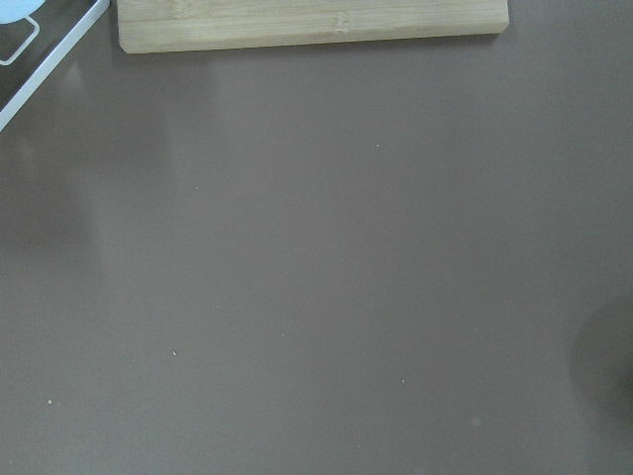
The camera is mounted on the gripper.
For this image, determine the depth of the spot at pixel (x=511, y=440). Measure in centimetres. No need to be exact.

39 cm

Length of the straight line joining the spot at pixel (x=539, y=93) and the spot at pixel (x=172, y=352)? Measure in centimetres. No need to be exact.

38 cm

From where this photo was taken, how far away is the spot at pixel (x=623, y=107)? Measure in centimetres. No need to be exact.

40 cm

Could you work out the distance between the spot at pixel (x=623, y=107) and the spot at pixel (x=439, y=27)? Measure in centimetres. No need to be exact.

18 cm

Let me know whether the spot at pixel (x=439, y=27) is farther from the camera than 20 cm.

yep

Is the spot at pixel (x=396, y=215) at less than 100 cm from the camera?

yep

